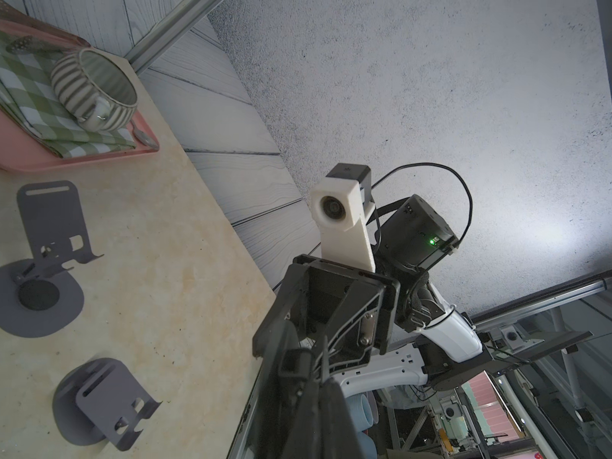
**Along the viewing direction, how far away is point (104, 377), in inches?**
11.9 inches

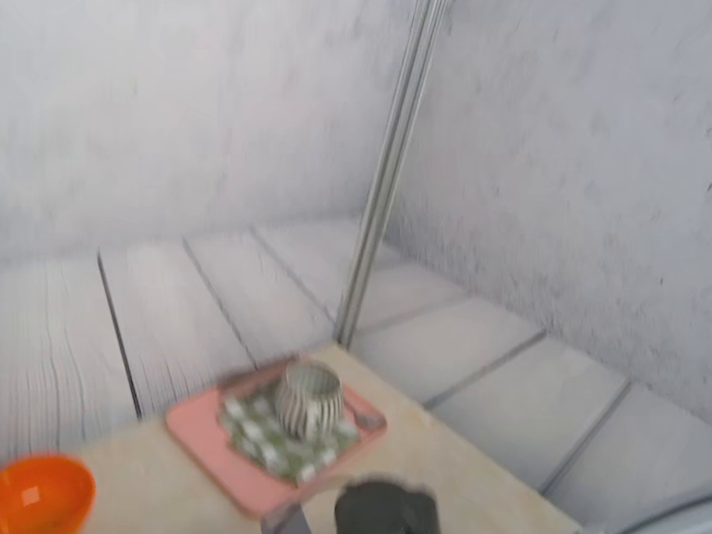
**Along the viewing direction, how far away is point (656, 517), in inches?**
14.0 inches

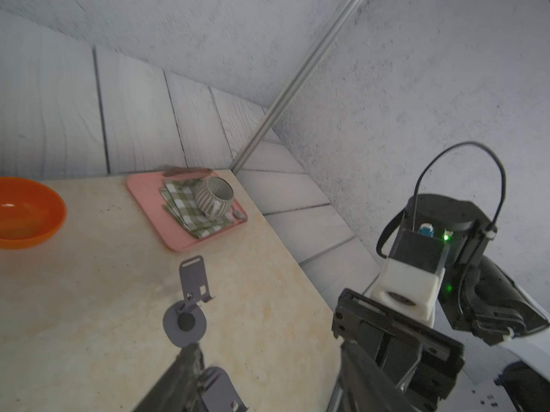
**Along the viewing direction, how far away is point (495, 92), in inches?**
21.3 inches

